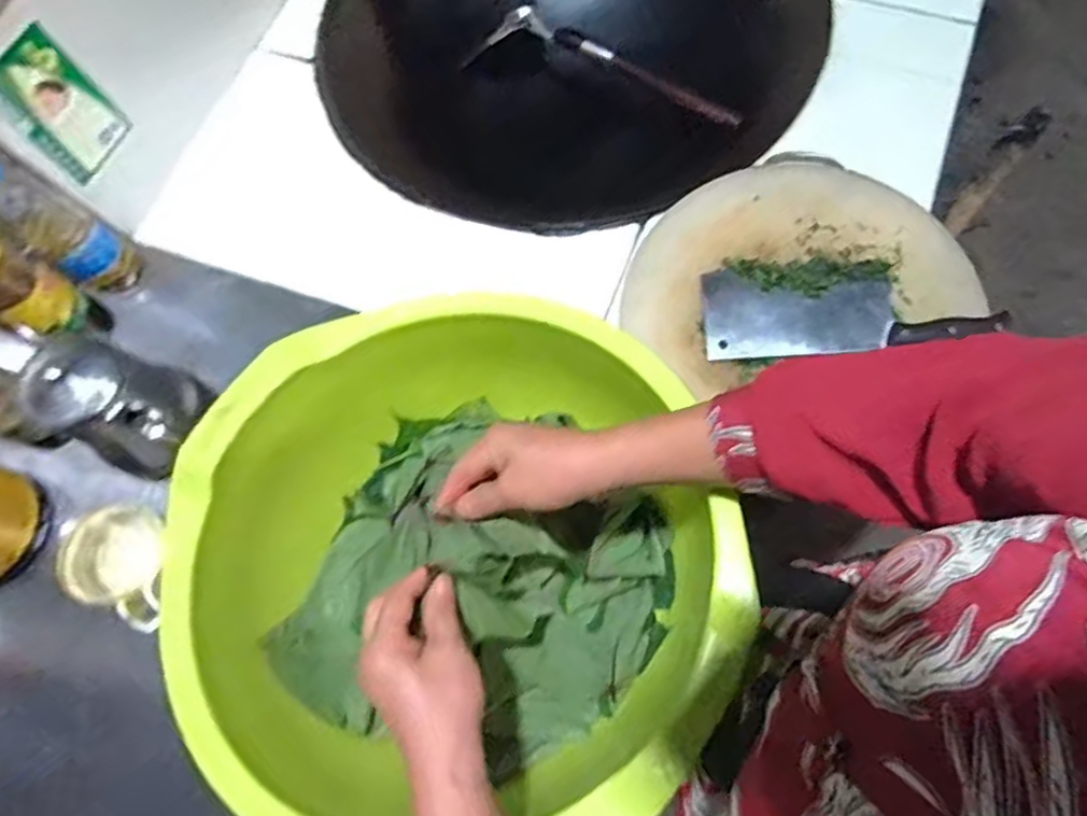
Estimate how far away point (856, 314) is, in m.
0.679
